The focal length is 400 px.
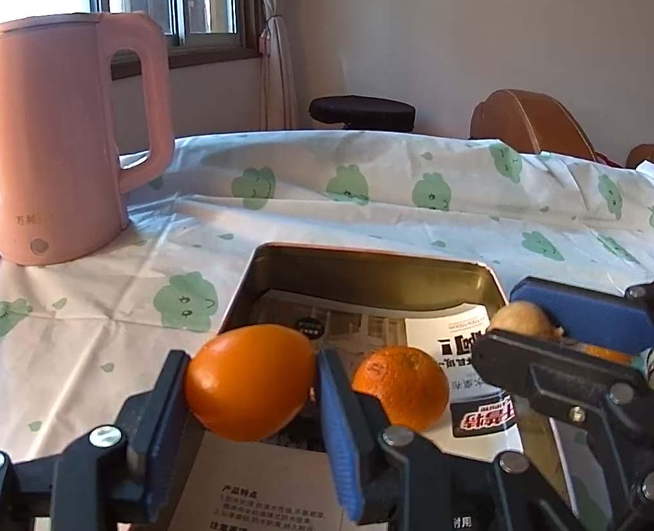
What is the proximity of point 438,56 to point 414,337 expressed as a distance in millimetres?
2421

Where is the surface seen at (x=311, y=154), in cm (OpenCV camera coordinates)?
(-1.4, -11.7, 41.0)

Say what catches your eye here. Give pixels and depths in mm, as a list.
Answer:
- rectangular metal tin (367, 265): 245 mm
- small brown round fruit (519, 320): 110 mm
- pink kettle (63, 142): 255 mm

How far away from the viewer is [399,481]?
0.070 metres

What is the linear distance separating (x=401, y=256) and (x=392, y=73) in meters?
2.401

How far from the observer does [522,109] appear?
1.301m

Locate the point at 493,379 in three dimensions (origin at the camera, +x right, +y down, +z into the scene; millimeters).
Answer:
(51, 33, 109)

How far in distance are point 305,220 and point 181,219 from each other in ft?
0.388

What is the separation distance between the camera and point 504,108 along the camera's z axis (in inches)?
58.99

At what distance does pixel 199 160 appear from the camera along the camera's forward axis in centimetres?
39.2

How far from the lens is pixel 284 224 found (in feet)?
1.131

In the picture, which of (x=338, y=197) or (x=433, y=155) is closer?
(x=338, y=197)

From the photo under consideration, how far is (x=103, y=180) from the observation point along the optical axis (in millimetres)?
299

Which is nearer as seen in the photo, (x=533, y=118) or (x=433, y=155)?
(x=433, y=155)

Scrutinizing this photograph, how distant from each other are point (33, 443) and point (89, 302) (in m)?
0.122

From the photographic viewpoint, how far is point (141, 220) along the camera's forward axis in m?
0.362

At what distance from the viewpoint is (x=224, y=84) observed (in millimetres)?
1808

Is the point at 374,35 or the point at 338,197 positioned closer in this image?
the point at 338,197
